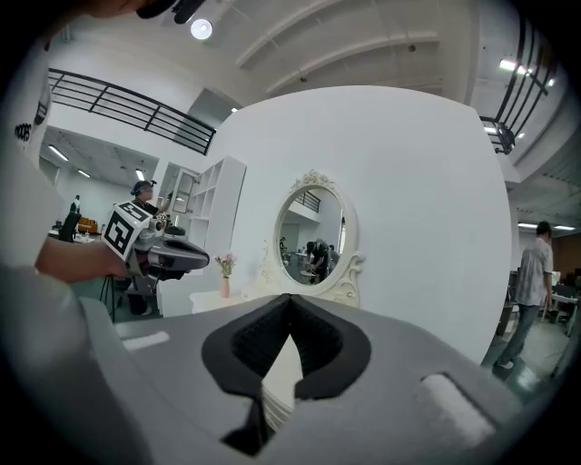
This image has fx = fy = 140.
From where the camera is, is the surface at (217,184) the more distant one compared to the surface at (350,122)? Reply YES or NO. YES.
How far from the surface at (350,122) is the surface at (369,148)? 10.2 inches.
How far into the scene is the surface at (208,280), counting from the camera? 44.8 inches.
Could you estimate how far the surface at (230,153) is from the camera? 68.7 inches.
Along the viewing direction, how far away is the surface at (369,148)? 24.0 inches.
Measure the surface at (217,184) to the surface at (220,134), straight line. 89.9 inches.
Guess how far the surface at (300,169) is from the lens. 34.4 inches.
